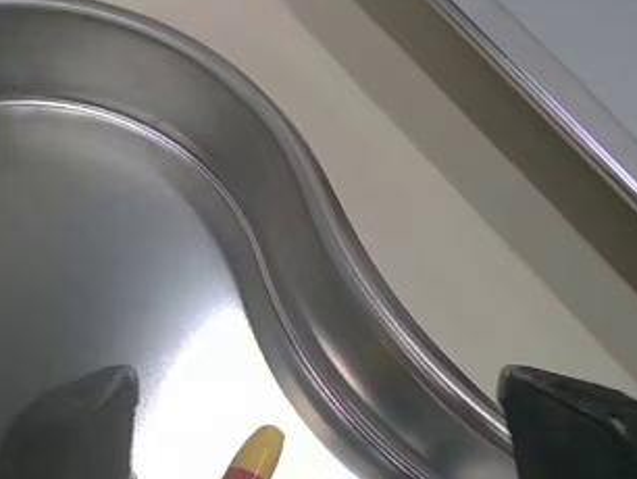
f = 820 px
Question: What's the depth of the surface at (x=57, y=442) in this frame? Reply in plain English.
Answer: From the lens, the surface at (x=57, y=442) is about 7.9 centimetres away.

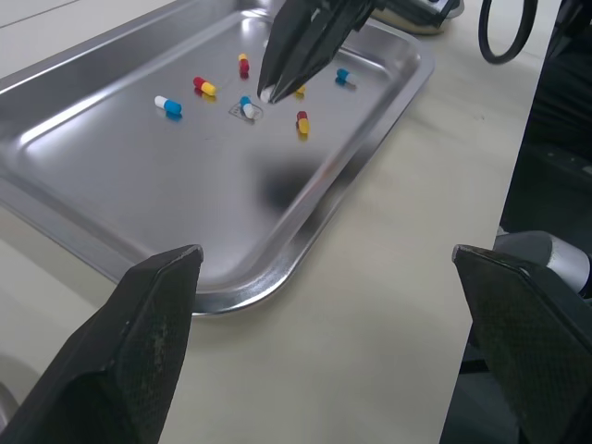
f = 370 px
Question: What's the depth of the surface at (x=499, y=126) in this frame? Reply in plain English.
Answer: From the lens, the surface at (x=499, y=126) is about 29.6 centimetres away.

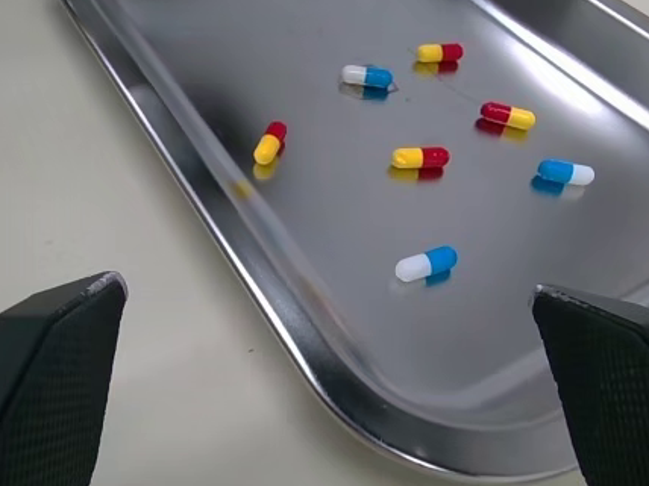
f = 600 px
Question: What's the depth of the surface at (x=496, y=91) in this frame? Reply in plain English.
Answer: From the lens, the surface at (x=496, y=91) is about 25.1 centimetres away.

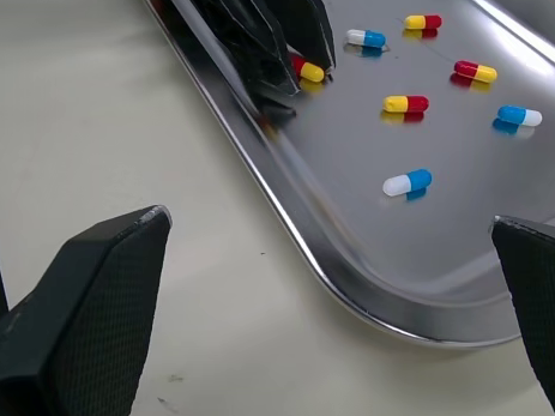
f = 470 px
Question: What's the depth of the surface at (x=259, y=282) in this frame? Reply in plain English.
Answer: From the lens, the surface at (x=259, y=282) is about 16.1 centimetres away.

